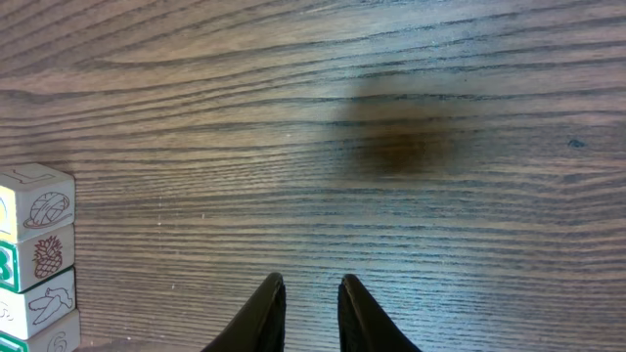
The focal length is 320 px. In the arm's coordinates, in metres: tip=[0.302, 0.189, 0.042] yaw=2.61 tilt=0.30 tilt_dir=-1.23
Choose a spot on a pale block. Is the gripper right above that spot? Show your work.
Pale block: pixel (33, 258)
Going straight down, the gripper lands at: (336, 226)
Error right in the picture ≈ -0.159 m
Error up in the picture ≈ -0.028 m
Picture right, in the arm's axes = (cos(yaw), sin(yaw)) = (cos(2.61), sin(2.61)) = (-0.862, 0.507)
Picture up, in the arm's axes = (-sin(yaw), cos(yaw)) = (-0.507, -0.862)
Move = error right × picture right + error up × picture up = -0.159 × (-0.862, 0.507) + (-0.028) × (-0.507, -0.862) = (0.151, -0.056) m
Goal = tip + move = (0.302, 0.189) + (0.151, -0.056) = (0.453, 0.133) m
Length of the move = √(0.151² + (-0.056)²) = 0.161 m
Lined up (within 0.02 m)? 0.161 ≥ 0.02, so no
